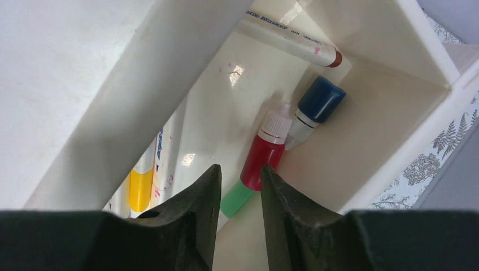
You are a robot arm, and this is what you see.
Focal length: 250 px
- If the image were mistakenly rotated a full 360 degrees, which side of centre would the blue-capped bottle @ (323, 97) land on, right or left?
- right
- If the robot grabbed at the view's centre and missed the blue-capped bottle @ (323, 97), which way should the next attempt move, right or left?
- right
